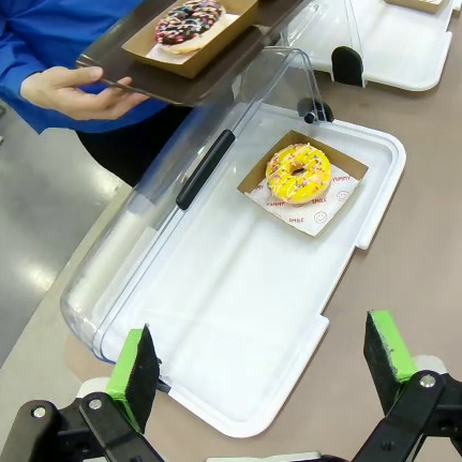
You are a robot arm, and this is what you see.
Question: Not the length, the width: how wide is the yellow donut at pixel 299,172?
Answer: around 9.0 centimetres

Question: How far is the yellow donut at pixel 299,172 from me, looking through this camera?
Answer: around 54.7 centimetres

